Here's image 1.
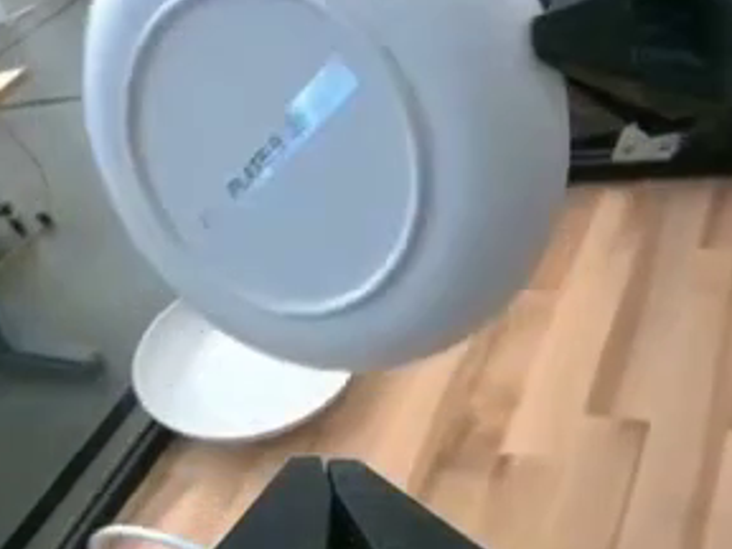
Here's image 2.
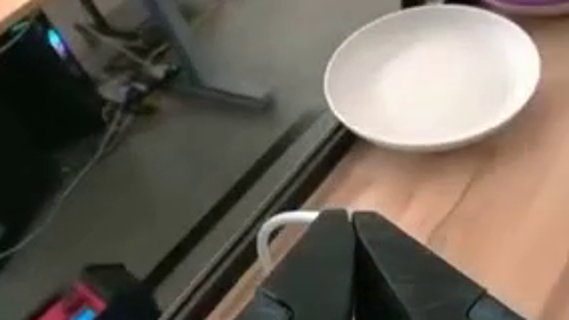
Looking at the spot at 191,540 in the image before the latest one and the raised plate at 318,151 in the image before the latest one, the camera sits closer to the raised plate at 318,151 in the image before the latest one.
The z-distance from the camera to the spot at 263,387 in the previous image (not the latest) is 26.8 inches.
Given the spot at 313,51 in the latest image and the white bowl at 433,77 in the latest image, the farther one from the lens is the spot at 313,51 in the latest image.
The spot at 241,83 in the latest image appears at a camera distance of 97.1 inches.
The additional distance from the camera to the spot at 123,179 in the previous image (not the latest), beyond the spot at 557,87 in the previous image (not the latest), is 1.7 inches.
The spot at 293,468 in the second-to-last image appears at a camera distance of 3.9 inches.
